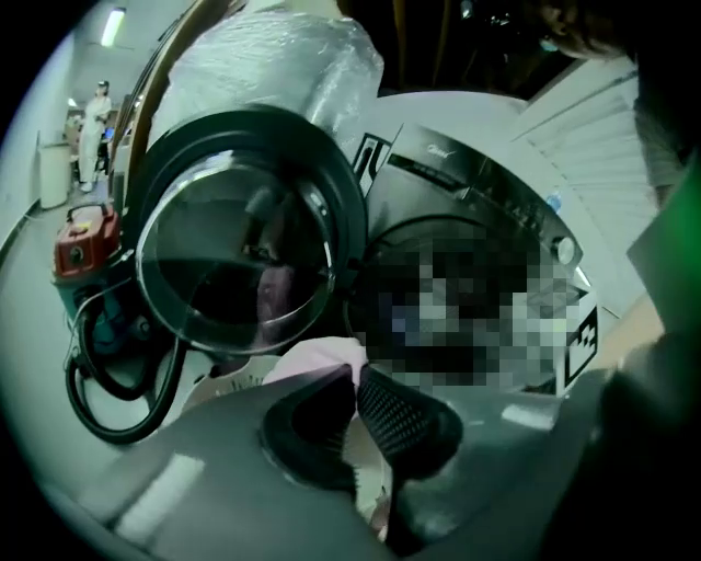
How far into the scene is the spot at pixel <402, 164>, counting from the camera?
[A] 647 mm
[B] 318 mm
[B]
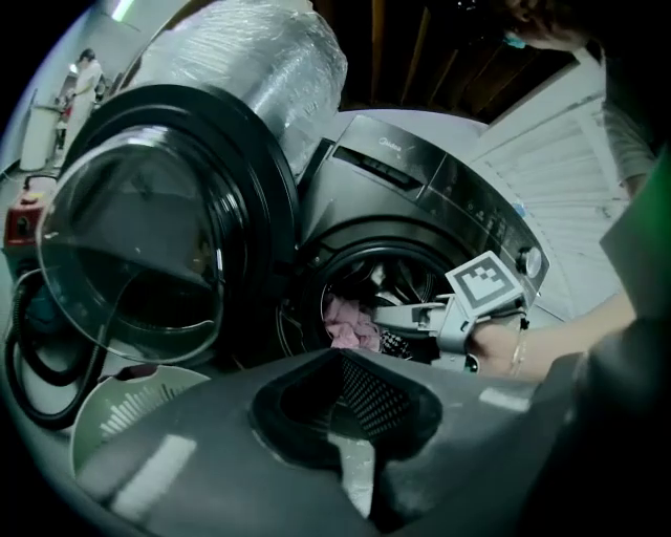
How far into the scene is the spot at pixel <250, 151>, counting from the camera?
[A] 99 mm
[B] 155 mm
[B]
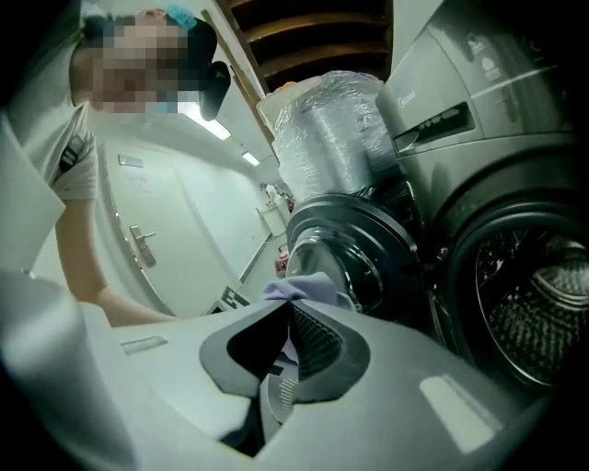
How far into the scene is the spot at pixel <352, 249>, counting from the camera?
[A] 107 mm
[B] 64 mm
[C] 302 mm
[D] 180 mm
[C]
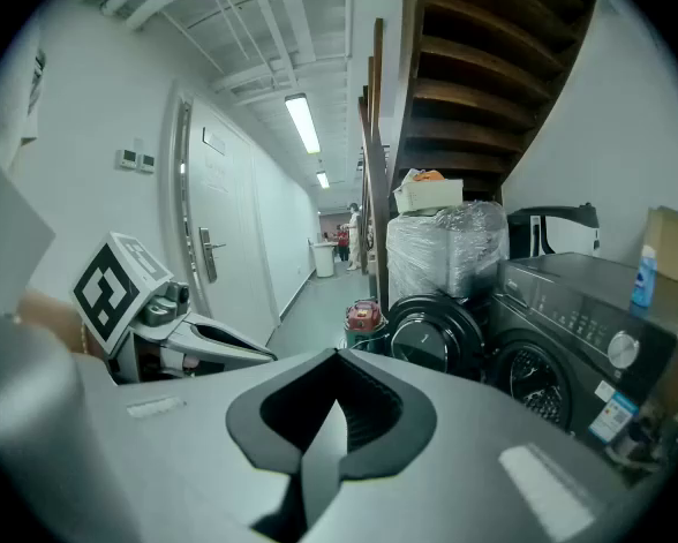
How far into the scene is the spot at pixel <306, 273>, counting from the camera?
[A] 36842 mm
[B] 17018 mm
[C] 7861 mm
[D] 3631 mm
[D]
